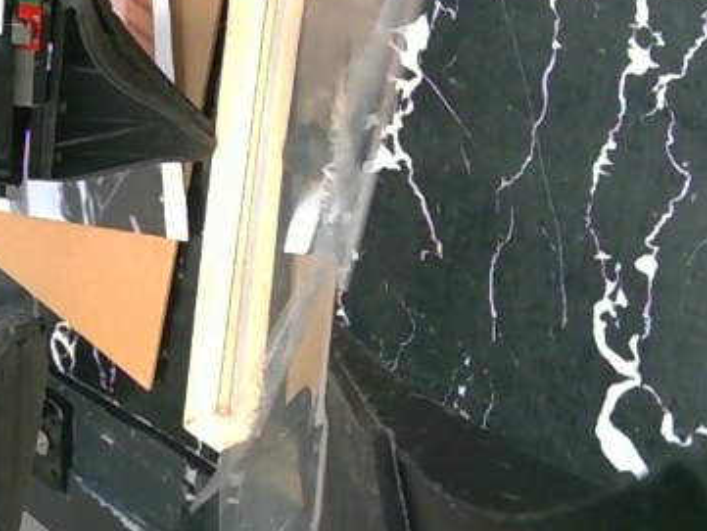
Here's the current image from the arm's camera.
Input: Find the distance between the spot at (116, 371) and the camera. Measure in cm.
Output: 50.8 cm or so.
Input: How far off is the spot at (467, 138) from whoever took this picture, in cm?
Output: Close to 33.9 cm.
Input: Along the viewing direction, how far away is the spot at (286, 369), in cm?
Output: Around 41.9 cm.
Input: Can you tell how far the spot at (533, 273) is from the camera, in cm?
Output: 33.5 cm.
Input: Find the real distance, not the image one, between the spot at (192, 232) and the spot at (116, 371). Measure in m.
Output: Just about 0.121 m.
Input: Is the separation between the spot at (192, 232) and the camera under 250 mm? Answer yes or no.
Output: no
